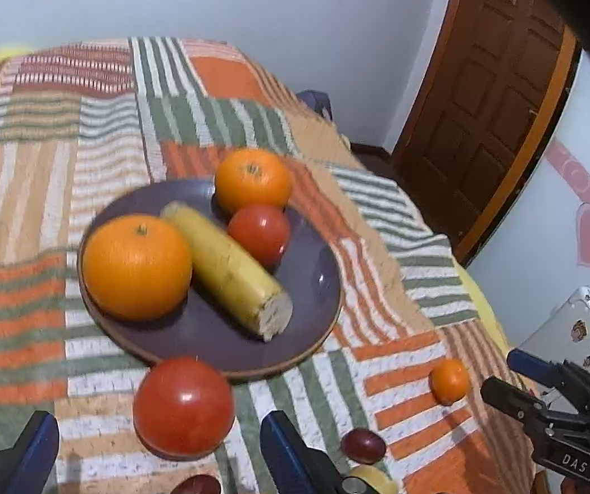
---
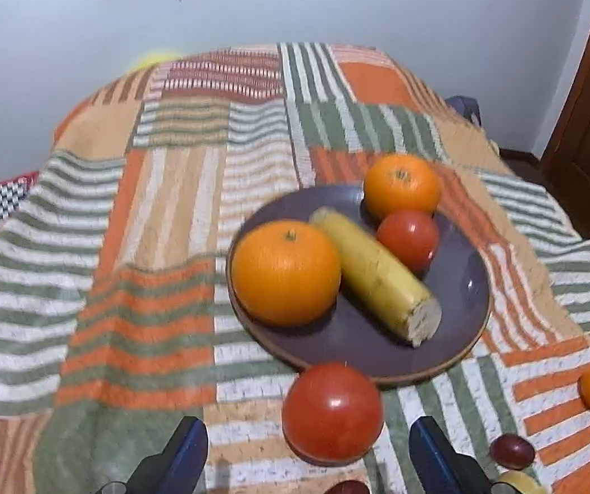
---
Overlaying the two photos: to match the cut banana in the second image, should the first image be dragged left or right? right
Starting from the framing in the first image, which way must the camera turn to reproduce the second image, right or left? left
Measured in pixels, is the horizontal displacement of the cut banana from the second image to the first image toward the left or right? left
